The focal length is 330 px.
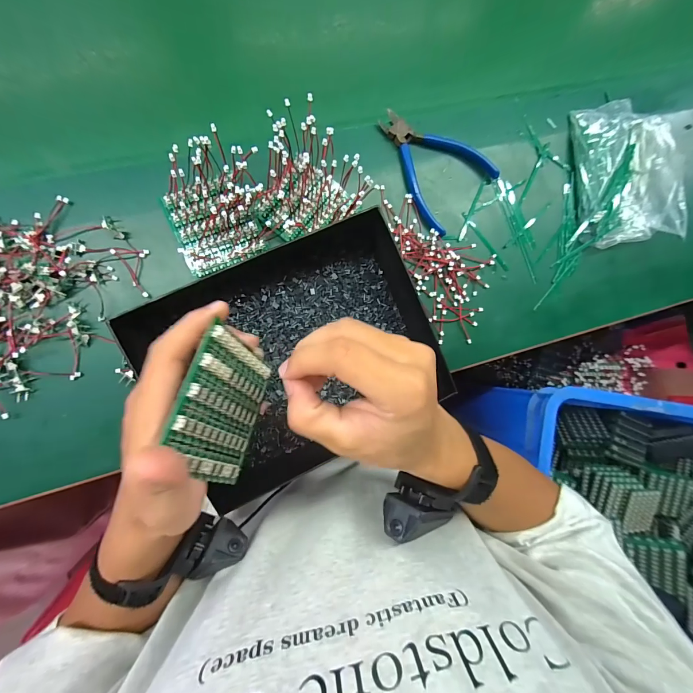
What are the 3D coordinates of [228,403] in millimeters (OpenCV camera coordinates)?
(-73, 35, 205)

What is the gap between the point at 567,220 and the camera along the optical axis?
16.49 inches

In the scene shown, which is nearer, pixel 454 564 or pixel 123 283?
pixel 454 564

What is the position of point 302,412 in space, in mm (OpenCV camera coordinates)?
(-24, 36, 180)

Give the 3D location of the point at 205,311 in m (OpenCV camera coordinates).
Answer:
(-0.082, -0.020, 0.191)

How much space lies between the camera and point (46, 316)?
1.037 ft

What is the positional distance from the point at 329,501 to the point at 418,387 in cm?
20.4

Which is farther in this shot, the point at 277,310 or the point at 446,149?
the point at 446,149

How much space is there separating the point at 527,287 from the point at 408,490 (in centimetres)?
29.6

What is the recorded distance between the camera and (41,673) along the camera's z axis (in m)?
0.211

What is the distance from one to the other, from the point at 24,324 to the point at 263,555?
30.5 cm

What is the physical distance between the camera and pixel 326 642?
184mm

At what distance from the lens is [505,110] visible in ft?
1.324

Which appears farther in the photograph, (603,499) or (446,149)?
(603,499)

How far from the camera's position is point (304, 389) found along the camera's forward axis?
0.184m

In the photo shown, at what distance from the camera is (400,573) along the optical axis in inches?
8.69

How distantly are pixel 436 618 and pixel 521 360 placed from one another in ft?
2.058

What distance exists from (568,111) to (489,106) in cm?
10.5

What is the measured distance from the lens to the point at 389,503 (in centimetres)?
25.0

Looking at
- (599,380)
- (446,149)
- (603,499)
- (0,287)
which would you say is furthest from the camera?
(599,380)

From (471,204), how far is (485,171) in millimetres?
42

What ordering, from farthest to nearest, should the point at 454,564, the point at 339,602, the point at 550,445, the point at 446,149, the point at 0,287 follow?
the point at 550,445
the point at 446,149
the point at 0,287
the point at 454,564
the point at 339,602

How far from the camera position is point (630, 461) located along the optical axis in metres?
0.672
